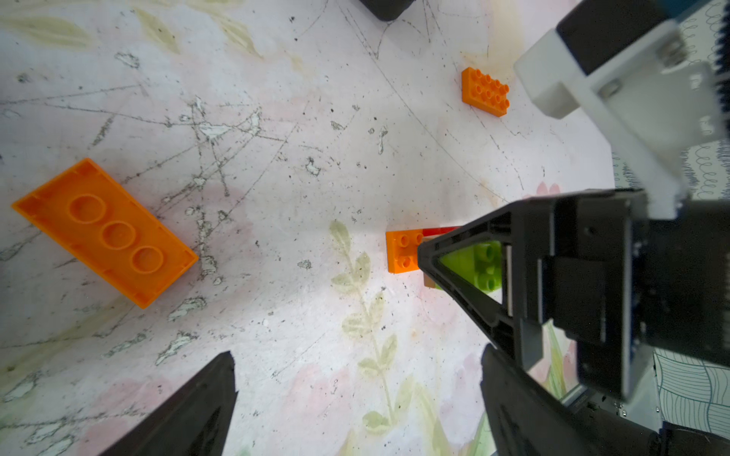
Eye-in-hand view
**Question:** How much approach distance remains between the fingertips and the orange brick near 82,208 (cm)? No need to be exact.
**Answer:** Projected onto the approach axis, the distance from the fingertips to the orange brick near 82,208 comes to 4 centimetres.

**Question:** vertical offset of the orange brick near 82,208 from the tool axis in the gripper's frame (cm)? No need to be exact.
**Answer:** For the arm to point straight at the orange brick near 82,208, its up/down shift in the gripper frame is 4 centimetres up.

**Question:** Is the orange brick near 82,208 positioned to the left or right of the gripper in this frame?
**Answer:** To center on the orange brick near 82,208, the arm must translate left.

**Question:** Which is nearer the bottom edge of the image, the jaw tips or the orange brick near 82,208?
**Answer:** The jaw tips are nearer the bottom of the image than the orange brick near 82,208.

